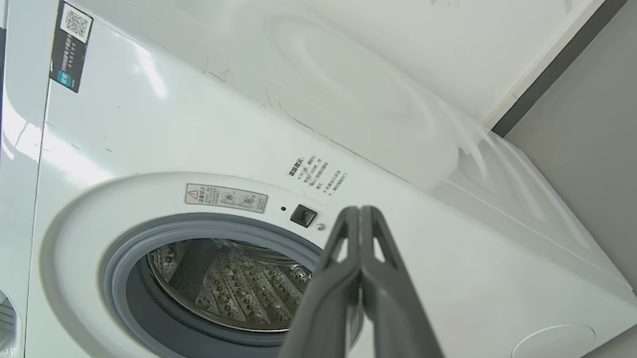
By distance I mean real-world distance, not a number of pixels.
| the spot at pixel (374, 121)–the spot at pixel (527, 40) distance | 63.8 cm |
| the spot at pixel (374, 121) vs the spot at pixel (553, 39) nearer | the spot at pixel (374, 121) |
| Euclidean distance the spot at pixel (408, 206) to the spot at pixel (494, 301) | 18.6 cm |
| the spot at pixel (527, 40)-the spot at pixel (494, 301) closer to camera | the spot at pixel (494, 301) |
